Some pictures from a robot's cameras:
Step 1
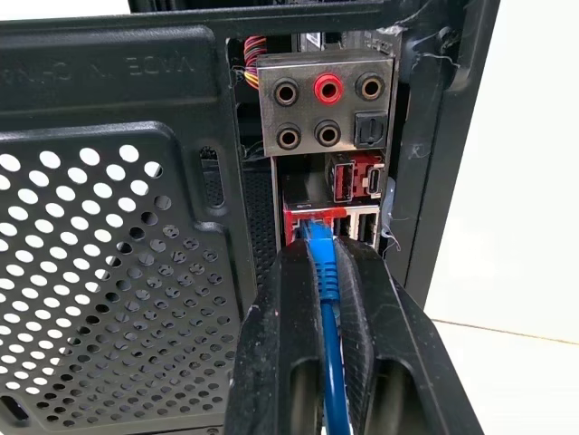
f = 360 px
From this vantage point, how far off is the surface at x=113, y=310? 5 inches
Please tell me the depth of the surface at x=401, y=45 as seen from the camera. 4 inches
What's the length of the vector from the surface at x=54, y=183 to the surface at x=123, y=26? 2 inches
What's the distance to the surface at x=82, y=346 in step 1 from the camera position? 6 inches
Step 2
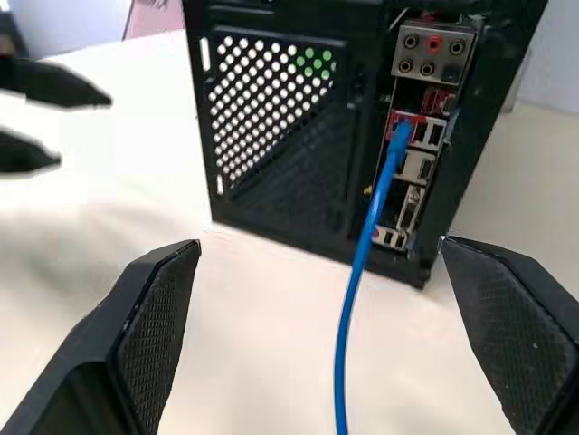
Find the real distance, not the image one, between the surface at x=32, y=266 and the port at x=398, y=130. 11 inches
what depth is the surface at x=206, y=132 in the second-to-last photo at 4 inches
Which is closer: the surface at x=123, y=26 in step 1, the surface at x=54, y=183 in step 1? the surface at x=123, y=26 in step 1
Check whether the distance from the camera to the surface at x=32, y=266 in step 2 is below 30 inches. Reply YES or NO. YES
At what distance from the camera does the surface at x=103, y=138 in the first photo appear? 4 inches
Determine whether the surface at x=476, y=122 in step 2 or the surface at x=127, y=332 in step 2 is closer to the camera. the surface at x=127, y=332 in step 2
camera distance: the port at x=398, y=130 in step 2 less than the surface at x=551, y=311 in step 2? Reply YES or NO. NO
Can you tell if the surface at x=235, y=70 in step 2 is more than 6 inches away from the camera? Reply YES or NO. YES
